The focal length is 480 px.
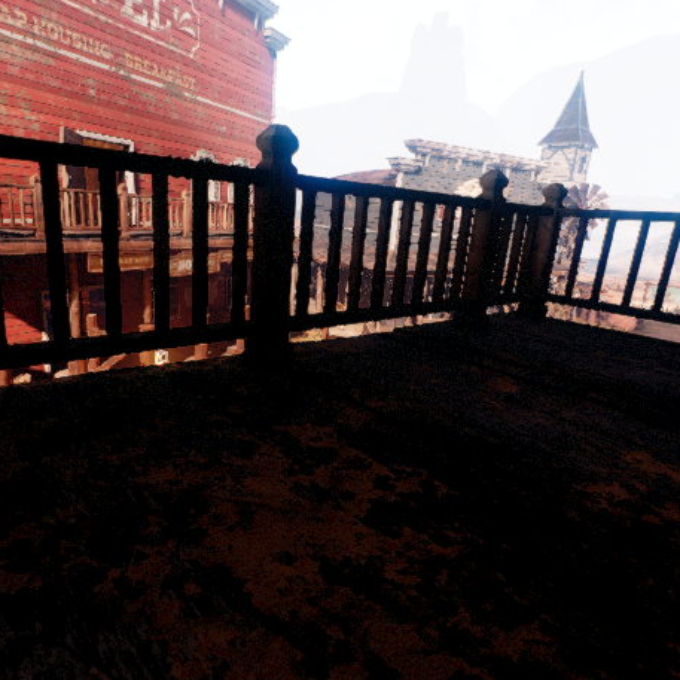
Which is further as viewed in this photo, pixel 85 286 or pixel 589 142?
pixel 589 142

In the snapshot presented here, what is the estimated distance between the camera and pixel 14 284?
11.1 metres

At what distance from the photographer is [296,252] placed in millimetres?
23966

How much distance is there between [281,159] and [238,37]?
696 inches

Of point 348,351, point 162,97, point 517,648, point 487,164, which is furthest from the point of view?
point 487,164

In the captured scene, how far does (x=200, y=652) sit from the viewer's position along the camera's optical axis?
80cm

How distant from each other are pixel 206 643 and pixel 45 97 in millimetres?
13835

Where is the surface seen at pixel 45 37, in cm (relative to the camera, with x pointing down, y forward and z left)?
(-709, 1081, 695)

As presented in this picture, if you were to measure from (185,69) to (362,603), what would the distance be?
1715 centimetres

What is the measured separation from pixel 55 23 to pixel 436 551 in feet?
47.6

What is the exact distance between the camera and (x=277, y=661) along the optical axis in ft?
2.64

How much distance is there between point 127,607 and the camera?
34.2 inches

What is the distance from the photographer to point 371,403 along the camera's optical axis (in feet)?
6.57

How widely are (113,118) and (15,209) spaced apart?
384 centimetres

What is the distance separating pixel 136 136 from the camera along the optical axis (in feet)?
44.3

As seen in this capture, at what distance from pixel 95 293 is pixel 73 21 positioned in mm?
13173

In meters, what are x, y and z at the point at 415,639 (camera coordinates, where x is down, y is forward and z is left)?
(0.56, 0.89, -0.14)

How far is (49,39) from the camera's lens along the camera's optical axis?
10897mm

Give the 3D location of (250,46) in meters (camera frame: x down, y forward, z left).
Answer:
(-10.59, 17.22, 3.29)

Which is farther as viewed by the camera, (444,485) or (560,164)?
(560,164)

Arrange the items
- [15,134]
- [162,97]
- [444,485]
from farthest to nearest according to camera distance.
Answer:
1. [162,97]
2. [15,134]
3. [444,485]

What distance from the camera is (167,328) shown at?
1987 mm

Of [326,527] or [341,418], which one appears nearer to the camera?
[326,527]
